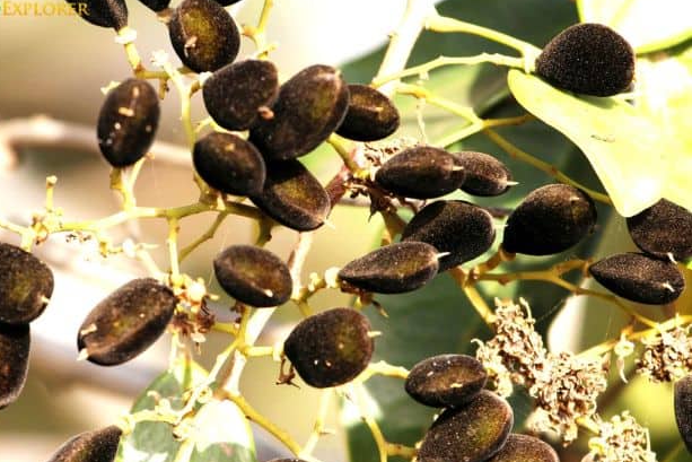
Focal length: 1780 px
Planning a pinch grasp on the dark brown fruit pod at (587,61): how wide is it?
14 mm
Tell me the distance between the camera and the dark brown fruit pod at (587,61).
338 mm
